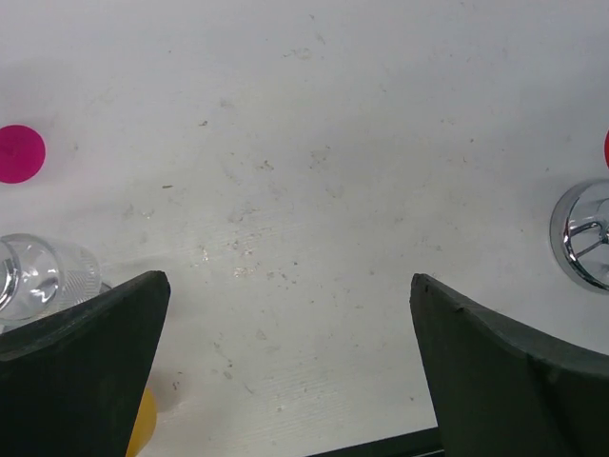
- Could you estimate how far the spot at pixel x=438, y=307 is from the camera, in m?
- 0.12 metres
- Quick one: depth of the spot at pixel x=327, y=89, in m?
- 0.54 metres
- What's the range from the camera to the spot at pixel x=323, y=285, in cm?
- 50 centimetres
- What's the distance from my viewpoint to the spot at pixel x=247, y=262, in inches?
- 20 inches
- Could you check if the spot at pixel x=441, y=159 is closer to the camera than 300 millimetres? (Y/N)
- N
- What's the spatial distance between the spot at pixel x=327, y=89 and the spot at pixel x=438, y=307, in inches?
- 18 inches
